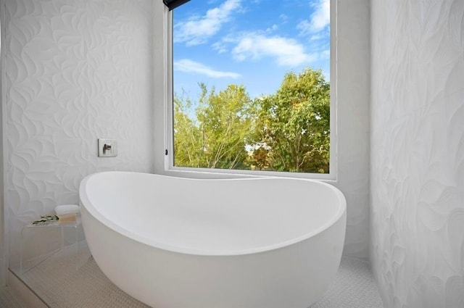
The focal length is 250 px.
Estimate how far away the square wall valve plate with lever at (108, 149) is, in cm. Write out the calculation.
Endpoints: (98, 147), (117, 147)
Physical span ≈ 15.2 cm
Span in the image = 117 - 98 = 19 px
Distance from the camera = focal length × physical span / span in the image = 250 × 15.2 / 19 = 200.0 cm
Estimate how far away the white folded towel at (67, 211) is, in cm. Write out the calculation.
Endpoints: (55, 212), (79, 207)
Physical span ≈ 15.1 cm
Span in the image = √((79 - 55)² + (212 - 207)²) = 25 px
Distance from the camera = focal length × physical span / span in the image = 250 × 15.1 / 25 = 151.0 cm
